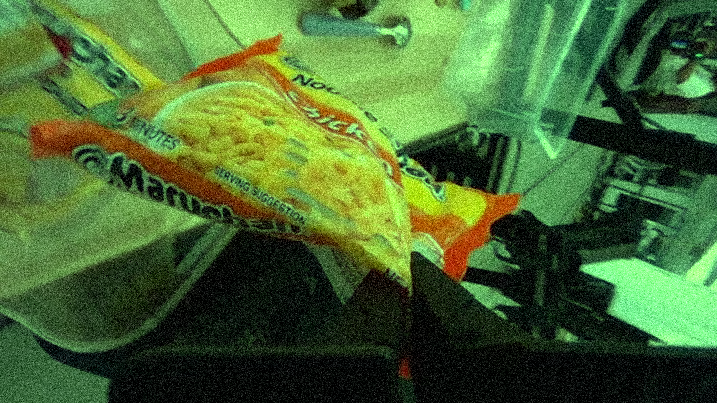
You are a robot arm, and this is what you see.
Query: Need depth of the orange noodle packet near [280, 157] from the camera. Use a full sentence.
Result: From the lens, the orange noodle packet near [280, 157] is about 90 millimeters away.
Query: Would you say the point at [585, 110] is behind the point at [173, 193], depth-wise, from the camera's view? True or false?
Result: True
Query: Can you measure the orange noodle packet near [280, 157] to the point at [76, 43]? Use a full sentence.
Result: The orange noodle packet near [280, 157] and the point at [76, 43] sit about 158 millimeters from each other.
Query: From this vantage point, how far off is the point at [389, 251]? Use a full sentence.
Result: Looking through the camera, the point at [389, 251] is about 86 millimeters away.
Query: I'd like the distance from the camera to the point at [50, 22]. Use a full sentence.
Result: The point at [50, 22] appears at a camera distance of 164 millimeters.
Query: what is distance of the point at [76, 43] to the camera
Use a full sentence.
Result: In this image, the depth of the point at [76, 43] is roughly 173 millimeters.
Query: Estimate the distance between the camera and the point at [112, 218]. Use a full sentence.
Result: Seen from the camera, the point at [112, 218] lies at a depth of 258 millimeters.
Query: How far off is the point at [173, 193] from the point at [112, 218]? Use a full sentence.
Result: Measured point to point, the point at [112, 218] and the point at [173, 193] are 217 millimeters apart.
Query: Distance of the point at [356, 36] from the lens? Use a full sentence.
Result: The picture puts the point at [356, 36] at a depth of 360 millimeters.
